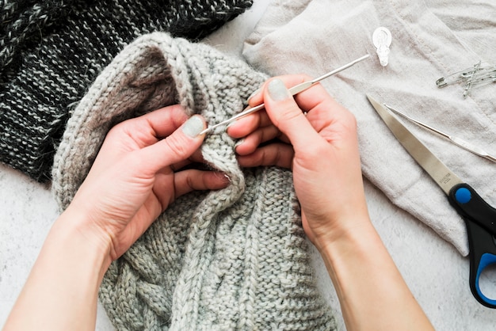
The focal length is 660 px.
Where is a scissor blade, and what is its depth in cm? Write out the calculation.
Location: (417, 150)
Opposite edges: (367, 95), (452, 186)
Apparent span = √((452 − 367)² + (186 − 95)²) = 125 px
Real span ≈ 10.3 cm
Depth = focal length × real span ÷ apparent span = 660 × 10.3 ÷ 125 = 54.4 cm
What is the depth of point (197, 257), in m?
0.510
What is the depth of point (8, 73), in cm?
54.6
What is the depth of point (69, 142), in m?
0.504
